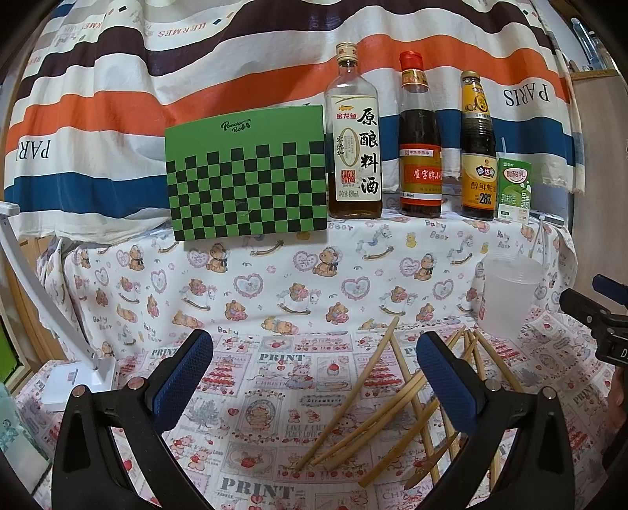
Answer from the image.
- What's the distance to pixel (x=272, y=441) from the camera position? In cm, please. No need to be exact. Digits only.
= 16
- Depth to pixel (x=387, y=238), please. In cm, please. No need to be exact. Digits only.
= 28
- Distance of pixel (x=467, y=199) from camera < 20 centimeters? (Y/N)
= N
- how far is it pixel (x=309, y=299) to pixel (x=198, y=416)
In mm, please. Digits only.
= 189
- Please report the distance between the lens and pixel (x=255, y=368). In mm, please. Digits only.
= 248
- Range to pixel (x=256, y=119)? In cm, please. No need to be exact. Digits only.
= 20
